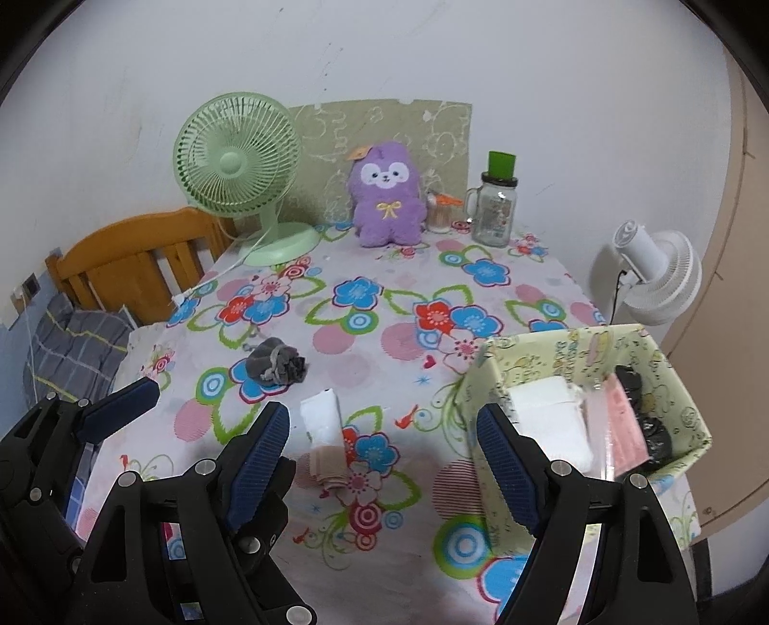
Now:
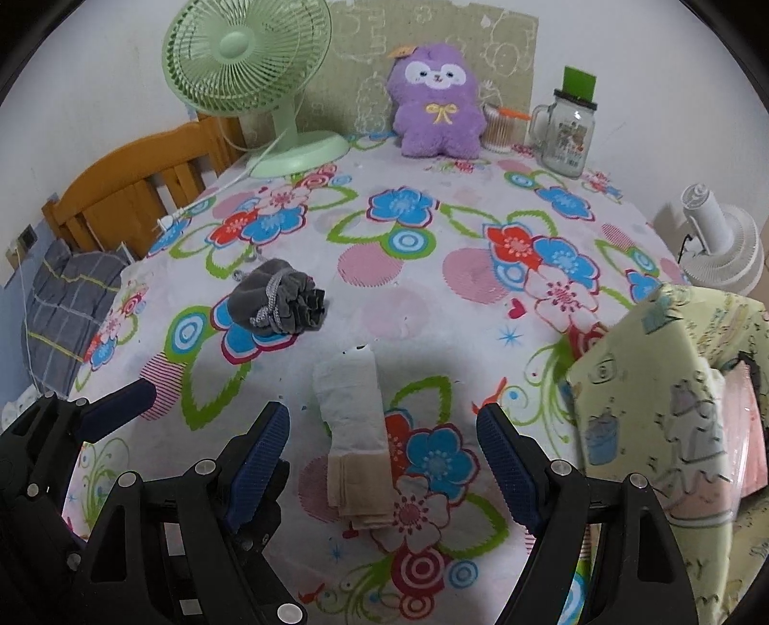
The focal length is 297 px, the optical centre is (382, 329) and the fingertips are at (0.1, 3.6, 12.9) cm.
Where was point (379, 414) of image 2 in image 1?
[339, 428]
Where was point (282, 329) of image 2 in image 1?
[280, 381]
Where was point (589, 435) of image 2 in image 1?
[472, 435]
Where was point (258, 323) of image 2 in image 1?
[266, 378]
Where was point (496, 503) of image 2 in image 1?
[413, 476]
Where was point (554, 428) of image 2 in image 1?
[451, 433]
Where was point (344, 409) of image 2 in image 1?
[319, 423]
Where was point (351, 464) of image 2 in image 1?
[323, 450]
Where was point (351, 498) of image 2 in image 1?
[323, 469]
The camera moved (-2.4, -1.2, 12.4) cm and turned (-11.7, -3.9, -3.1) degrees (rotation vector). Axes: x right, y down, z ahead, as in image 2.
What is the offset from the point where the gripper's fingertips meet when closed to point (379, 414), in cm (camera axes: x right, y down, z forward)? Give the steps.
Same point in image 1: (339, 428)
Lens distortion: too large to triangulate
Depth ≈ 14.5 cm
Right of the camera ≈ -0.1 cm
Down from the camera ≈ 4.3 cm
Offset = (right, down, depth) - fingertips = (-0.1, 4.3, 14.5) - (0.1, 3.6, 12.9) = (-0.2, 0.7, 1.6) cm
Between the fingers? maybe
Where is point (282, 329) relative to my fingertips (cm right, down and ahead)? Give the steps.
Same point in image 1: (280, 381)
Lens distortion: too large to triangulate
Depth ≈ 18.3 cm
Right of the camera ≈ -6.4 cm
Down from the camera ≈ 0.0 cm
Offset = (right, down, depth) - fingertips = (-6.4, 0.0, 18.3) - (0.1, 3.6, 12.9) = (-6.5, -3.6, 5.4) cm
Between the fingers? no
